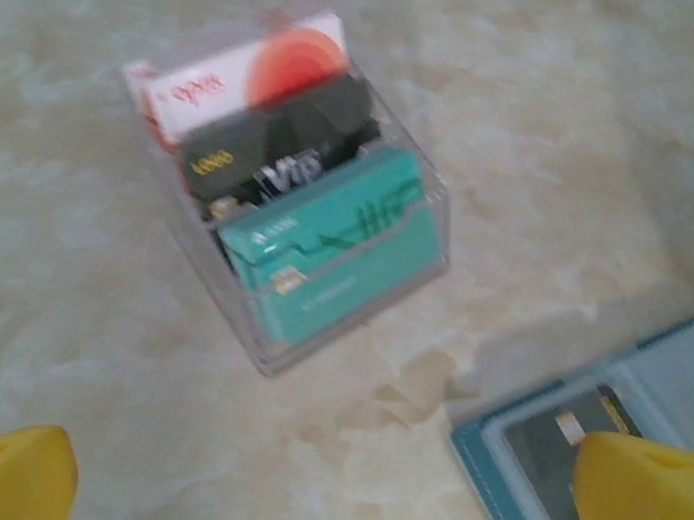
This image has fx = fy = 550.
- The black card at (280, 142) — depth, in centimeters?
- 23.2 cm
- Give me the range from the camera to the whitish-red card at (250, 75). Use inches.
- 9.0 in
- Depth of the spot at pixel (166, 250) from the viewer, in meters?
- 0.262 m
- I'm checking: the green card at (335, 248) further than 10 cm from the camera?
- yes
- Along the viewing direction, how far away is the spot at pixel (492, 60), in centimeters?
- 35.4 cm
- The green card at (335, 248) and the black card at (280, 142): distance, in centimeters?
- 5.1 cm
